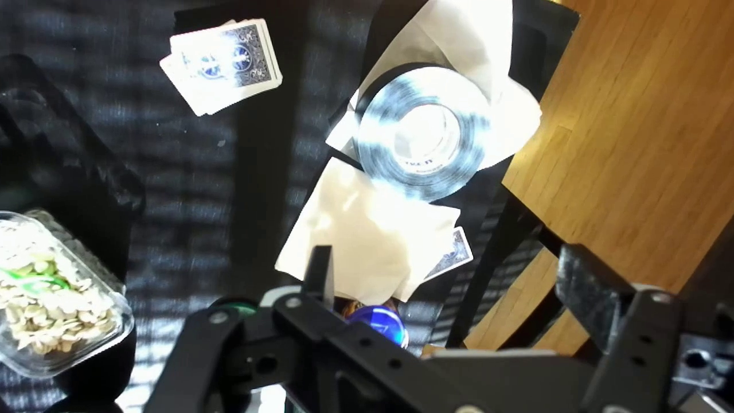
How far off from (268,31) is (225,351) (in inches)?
16.12

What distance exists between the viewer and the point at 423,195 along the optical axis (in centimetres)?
50.1

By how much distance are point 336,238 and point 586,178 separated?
1295 mm

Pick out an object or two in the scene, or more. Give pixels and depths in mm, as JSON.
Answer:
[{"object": "card", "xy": [456, 252], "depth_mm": 615}, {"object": "towel", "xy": [367, 235], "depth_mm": 560}, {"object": "tape", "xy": [378, 135], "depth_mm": 461}]

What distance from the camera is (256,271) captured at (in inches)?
21.96

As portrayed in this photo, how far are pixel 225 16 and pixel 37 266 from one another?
0.330 meters

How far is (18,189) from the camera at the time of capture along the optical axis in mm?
460

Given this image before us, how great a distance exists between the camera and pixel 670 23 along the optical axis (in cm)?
133.1

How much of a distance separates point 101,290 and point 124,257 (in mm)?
51

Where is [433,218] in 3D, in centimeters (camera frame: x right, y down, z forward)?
(8.5, 1.2, 56.9)

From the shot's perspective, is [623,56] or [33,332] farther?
[623,56]

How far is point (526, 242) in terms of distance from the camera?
3.550 feet

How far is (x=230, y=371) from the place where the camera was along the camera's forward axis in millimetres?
91

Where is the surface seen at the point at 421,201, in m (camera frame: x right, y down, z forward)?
(0.062, -0.009, 0.505)

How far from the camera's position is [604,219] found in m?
1.626

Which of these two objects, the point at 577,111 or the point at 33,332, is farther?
the point at 577,111

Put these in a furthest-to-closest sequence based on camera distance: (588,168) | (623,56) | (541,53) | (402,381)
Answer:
(588,168)
(623,56)
(541,53)
(402,381)

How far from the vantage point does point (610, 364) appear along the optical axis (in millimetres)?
82
